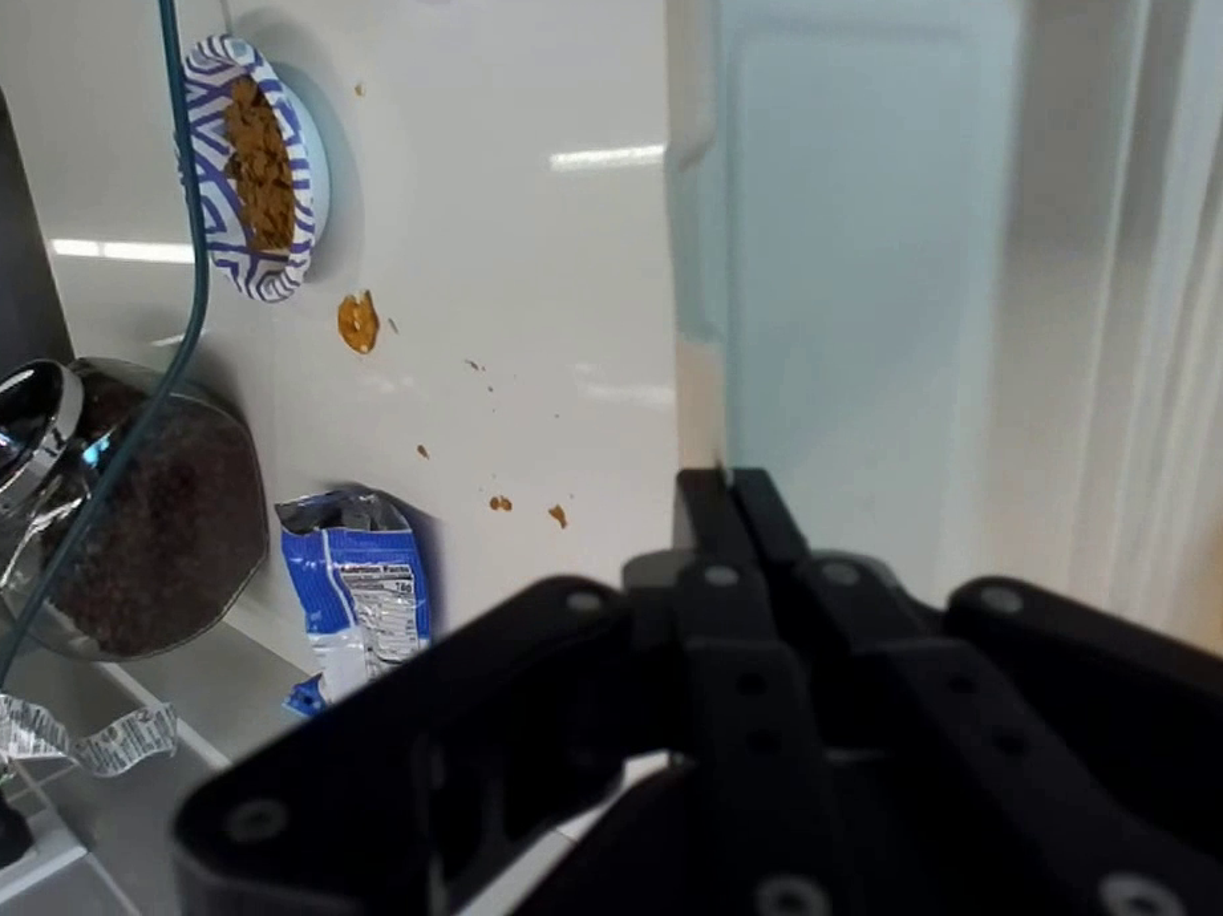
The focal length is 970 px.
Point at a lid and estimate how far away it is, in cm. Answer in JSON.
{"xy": [12, 426], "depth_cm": 68.6}
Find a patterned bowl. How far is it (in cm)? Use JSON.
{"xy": [266, 274], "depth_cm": 60.0}
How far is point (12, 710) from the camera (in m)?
0.63
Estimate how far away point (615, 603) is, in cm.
11.9
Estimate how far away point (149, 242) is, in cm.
78.7
